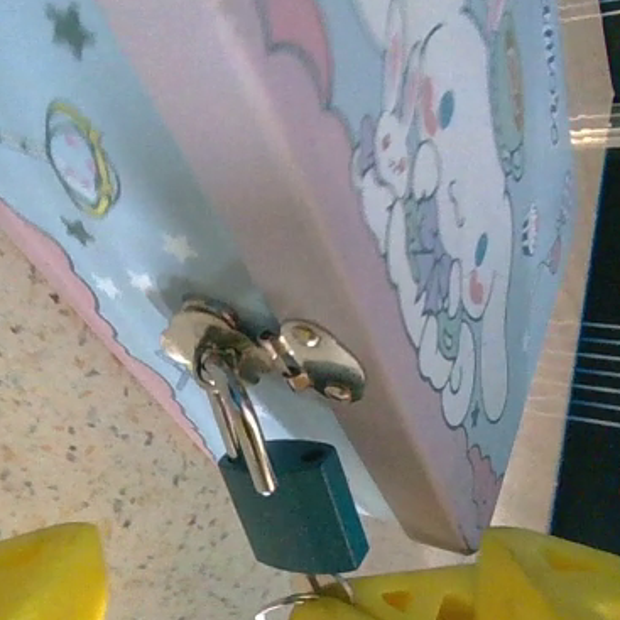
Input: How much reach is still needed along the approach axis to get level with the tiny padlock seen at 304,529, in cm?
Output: 2.5 centimetres
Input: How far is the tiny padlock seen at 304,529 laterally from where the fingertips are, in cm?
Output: 0.3 centimetres right
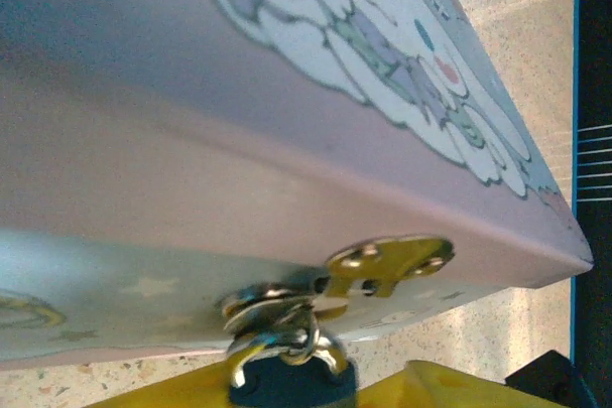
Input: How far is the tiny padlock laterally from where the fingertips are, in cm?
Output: 0.6 centimetres left
